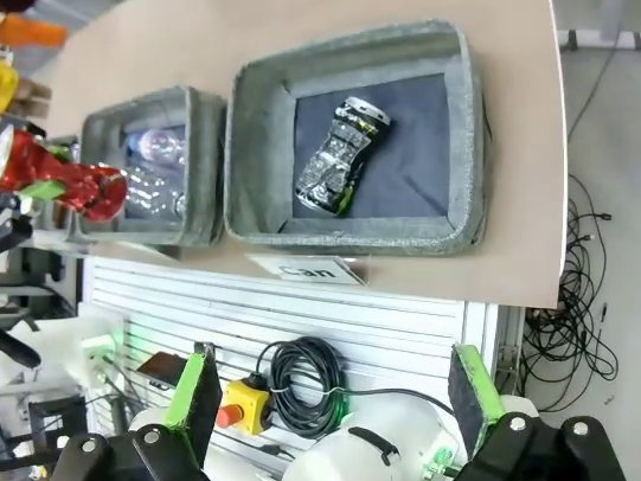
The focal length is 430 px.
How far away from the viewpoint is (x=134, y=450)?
89mm

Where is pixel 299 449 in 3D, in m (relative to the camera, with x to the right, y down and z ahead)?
(-0.037, 0.359, 0.681)

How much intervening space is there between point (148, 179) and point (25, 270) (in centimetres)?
222.6

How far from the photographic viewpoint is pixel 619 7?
89.3 centimetres

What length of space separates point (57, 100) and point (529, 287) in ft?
3.841

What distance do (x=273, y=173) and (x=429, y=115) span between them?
0.215 m

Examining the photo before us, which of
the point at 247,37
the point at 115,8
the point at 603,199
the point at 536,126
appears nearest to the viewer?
the point at 536,126

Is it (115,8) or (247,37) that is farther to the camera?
(115,8)

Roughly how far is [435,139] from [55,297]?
2.520 meters

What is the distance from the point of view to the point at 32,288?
2.065 m

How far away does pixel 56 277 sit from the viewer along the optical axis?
2330 mm

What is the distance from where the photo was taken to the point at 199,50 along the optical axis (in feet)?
2.212

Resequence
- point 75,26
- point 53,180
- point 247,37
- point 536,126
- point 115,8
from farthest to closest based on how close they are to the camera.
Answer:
1. point 75,26
2. point 115,8
3. point 247,37
4. point 536,126
5. point 53,180

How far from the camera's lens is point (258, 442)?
0.729 m

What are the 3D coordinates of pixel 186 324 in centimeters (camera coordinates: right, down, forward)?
(-27.8, 17.2, 85.2)

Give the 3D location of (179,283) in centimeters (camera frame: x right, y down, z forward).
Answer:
(-29.7, 9.0, 87.0)

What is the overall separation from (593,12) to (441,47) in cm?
120.7

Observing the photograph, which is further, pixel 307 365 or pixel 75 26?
pixel 75 26

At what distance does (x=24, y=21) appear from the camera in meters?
1.867

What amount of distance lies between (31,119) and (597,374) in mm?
2938

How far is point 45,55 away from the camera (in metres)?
3.101

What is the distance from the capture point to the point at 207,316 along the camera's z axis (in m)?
0.819

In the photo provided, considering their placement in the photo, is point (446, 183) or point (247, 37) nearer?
point (446, 183)
